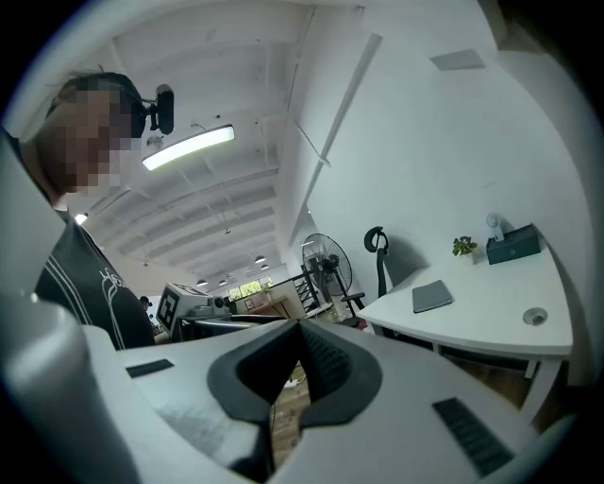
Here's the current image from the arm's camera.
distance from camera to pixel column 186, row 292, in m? about 0.17 m
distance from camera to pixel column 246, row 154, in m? about 2.40 m
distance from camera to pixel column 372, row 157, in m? about 0.90 m
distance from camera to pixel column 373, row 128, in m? about 0.77 m
